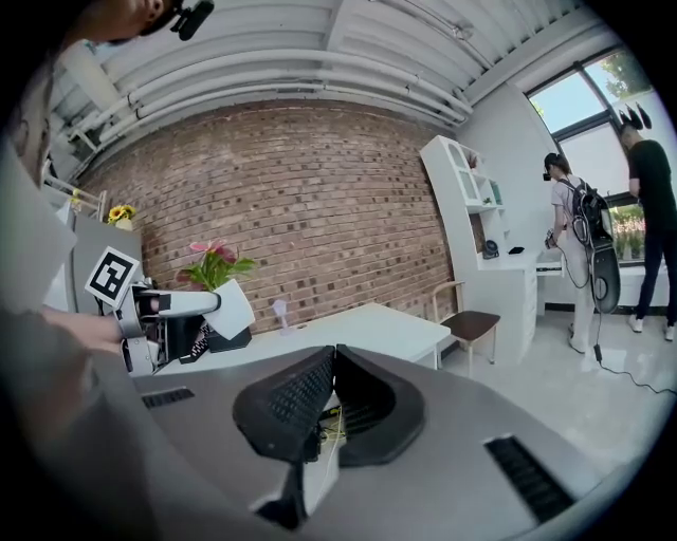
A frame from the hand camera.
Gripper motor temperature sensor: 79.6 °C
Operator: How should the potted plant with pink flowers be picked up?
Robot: Gently by its pot, keeping it upright and avoiding the petals.
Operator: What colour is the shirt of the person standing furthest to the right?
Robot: Black
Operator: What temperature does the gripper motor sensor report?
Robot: 79.6 °C
Operator: Which is farther away in this picture, point (439, 352) or the spot near (226, 306)?
Robot: Looking at point (439, 352) and the spot near (226, 306), the one further back is point (439, 352).
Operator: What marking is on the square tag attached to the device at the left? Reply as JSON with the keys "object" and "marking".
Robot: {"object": "square tag", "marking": "black and white fiducial marker"}
